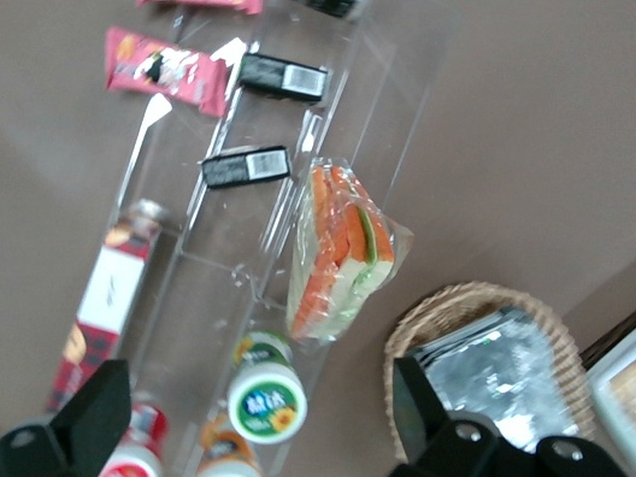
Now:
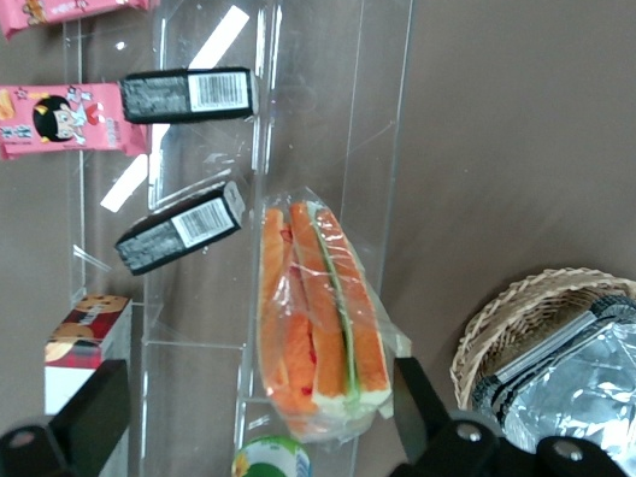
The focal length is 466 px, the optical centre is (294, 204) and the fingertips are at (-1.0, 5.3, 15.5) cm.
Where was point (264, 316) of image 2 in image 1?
[316, 218]
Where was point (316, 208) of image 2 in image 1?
[348, 172]
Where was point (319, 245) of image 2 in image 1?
[351, 191]
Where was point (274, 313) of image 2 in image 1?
[323, 217]
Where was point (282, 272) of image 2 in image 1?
[326, 200]
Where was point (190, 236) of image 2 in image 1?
[255, 171]
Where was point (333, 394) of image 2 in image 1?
[360, 260]
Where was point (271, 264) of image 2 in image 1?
[319, 194]
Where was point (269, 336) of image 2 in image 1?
[321, 228]
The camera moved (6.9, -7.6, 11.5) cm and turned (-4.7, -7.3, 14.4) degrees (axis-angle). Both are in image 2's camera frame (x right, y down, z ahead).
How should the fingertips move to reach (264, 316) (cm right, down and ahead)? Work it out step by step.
In image 1: (316, 218)
Lens distortion: small
Without the rotation = (316, 218) rotated by (4.7, 7.3, -14.4) degrees = (374, 166)
Disparity in y = 166 − 316 = -150 px
Pixels from centre = 166 − 204 = -38 px
Depth = (focal length × move down − pixels from centre × move ahead) ÷ disparity = (466 × (-7.6) − (-38) × 11.5) ÷ (-150) = (-3541.6 − (-437)) ÷ (-150) = -3104.6 ÷ (-150) = 20.7 cm
Right of the camera = (x − centre x) × depth ÷ focal length = (264 − 294) × 20.7 ÷ 466 = -1.3 cm
Down from the camera = (y − centre y) × depth ÷ focal length = (316 − 204) × 20.7 ÷ 466 = 5.0 cm
Offset = (right, down, depth) − fingertips = (-1.3, 5.0, 20.7) − (-1.0, 5.3, 15.5) = (-0.3, -0.3, 5.2) cm
Would closing now pinch that exact spot? no
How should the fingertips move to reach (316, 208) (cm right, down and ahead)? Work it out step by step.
In image 1: (348, 172)
Lens distortion: small
Without the rotation = (348, 172) rotated by (4.7, 7.3, -14.4) degrees = (395, 112)
Disparity in y = 112 − 208 = -96 px
Pixels from centre = 112 − 204 = -92 px
Depth = (focal length × move down − pixels from centre × move ahead) ÷ disparity = (466 × (-7.6) − (-92) × 11.5) ÷ (-96) = (-3541.6 − (-1058)) ÷ (-96) = -2483.6 ÷ (-96) = 25.9 cm
Right of the camera = (x − centre x) × depth ÷ focal length = (316 − 294) × 25.9 ÷ 466 = 1.2 cm
Down from the camera = (y − centre y) × depth ÷ focal length = (208 − 204) × 25.9 ÷ 466 = 0.2 cm
Offset = (right, down, depth) − fingertips = (1.2, 0.2, 25.9) − (-1.0, 5.3, 15.5) = (2.2, -5.1, 10.4) cm
Would closing now pinch that exact spot? no
